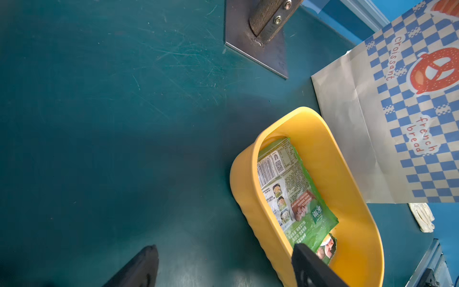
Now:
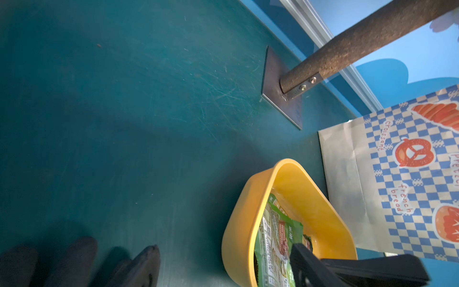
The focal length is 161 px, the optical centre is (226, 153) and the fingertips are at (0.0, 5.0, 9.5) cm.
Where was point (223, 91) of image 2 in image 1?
[165, 48]
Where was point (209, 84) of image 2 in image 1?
[142, 42]
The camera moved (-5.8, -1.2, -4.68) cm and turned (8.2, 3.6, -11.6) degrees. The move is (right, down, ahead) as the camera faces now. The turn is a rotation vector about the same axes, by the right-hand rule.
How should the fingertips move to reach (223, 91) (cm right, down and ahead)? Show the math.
Same point in image 1: (165, 48)
Lens distortion: small
Without the rotation = (165, 48) rotated by (-8.2, -3.6, 11.6) degrees = (178, 66)
Shift in x = 178 - 223 = -45 px
Pixels from centre = 178 - 226 = -48 px
Depth = (focal length * move right - pixels from centre * move ahead) / shift = (161 * (-5.8) - (-48) * (-4.68)) / (-45) = (-933.8 - 224.64) / (-45) = -1158.44 / (-45) = 25.7 cm
Right of the camera ~ -0.5 cm
Down from the camera ~ -9.3 cm
Offset = (right, down, depth) - fingertips = (-0.5, -9.3, 25.7) - (0.0, 5.0, 9.5) = (-0.5, -14.3, 16.2) cm
If I closed now, would that point be between the fingertips? no
